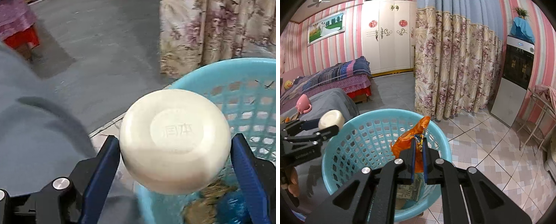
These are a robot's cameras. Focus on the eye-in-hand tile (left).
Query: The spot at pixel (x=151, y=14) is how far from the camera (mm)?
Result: Roughly 1502 mm
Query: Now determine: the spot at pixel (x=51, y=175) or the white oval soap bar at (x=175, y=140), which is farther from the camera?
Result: The spot at pixel (x=51, y=175)
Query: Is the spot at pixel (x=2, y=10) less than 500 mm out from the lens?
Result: No
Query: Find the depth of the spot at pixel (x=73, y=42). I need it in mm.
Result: Roughly 1331 mm
